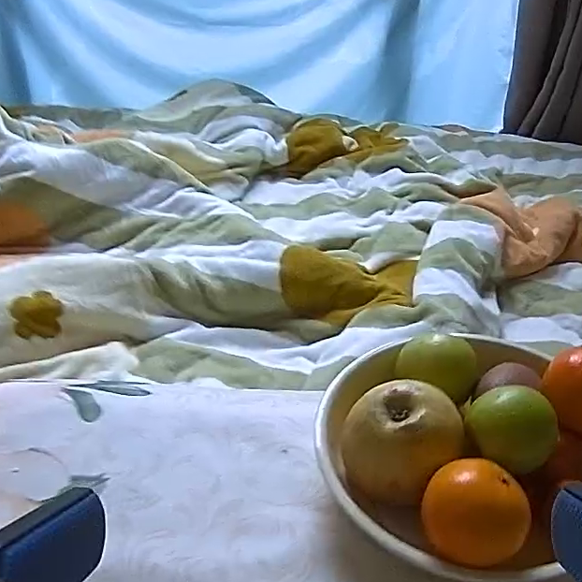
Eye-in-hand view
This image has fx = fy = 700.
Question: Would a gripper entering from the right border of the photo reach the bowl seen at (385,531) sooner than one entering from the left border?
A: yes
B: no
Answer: A

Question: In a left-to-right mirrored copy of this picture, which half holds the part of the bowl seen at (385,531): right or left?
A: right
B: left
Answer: B

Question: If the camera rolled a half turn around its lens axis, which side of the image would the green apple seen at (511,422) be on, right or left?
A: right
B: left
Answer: B

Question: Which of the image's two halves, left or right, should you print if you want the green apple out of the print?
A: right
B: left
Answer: B

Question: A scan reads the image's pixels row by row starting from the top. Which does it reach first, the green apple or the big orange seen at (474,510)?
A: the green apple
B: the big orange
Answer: A

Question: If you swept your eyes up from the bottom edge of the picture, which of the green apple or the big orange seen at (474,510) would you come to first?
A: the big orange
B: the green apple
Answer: A

